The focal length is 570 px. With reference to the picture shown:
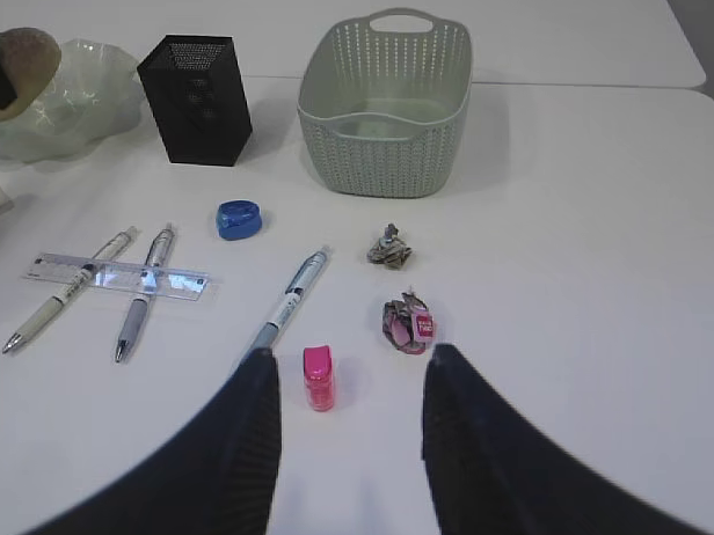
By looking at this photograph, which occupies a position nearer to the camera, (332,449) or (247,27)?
(332,449)

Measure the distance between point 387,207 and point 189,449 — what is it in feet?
1.530

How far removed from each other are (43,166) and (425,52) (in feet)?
1.429

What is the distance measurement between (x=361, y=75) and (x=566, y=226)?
29.6 centimetres

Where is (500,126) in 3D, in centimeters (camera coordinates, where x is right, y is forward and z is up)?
(15.6, 61.7, 15.4)

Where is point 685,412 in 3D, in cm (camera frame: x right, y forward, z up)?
(21.4, 37.9, -9.4)

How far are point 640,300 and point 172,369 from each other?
0.359 m

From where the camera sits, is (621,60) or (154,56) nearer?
(154,56)

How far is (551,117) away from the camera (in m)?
0.623

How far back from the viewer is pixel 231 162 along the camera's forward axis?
1.955ft

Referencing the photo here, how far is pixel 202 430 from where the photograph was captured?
0.085 meters

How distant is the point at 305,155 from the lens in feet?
1.978

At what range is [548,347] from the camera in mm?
419

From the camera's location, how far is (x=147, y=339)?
445mm

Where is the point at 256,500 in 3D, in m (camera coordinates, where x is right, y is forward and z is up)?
(-0.017, 0.097, -0.039)

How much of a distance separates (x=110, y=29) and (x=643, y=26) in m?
0.762

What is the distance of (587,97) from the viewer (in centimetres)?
64.6

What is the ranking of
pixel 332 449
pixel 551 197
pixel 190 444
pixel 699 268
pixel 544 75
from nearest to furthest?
1. pixel 190 444
2. pixel 332 449
3. pixel 699 268
4. pixel 551 197
5. pixel 544 75

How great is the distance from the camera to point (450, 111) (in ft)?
2.074

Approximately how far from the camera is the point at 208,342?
0.441m

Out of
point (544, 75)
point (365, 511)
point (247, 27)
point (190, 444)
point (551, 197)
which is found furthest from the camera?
point (247, 27)

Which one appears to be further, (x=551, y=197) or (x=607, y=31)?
(x=607, y=31)

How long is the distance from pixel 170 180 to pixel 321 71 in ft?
0.632
